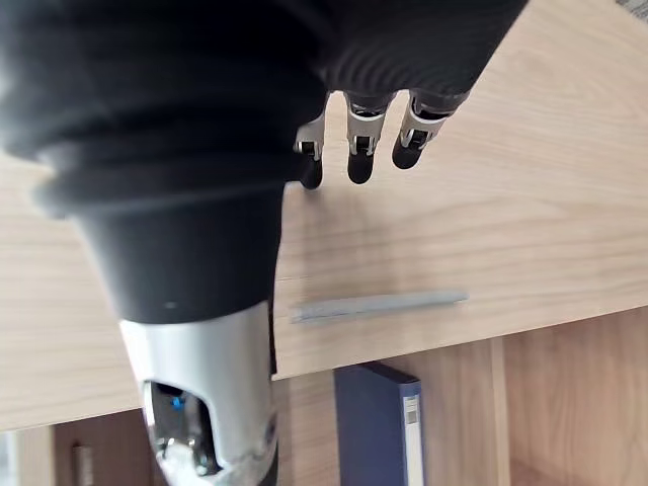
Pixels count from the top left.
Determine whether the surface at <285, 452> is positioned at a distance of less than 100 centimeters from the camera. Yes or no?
yes
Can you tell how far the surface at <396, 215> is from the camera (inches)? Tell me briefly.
The surface at <396, 215> has a depth from the camera of 8.5 inches.
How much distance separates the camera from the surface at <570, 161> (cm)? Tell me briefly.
Along the camera's viewing axis, the surface at <570, 161> is 28.7 centimeters out.
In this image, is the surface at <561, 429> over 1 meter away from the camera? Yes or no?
no
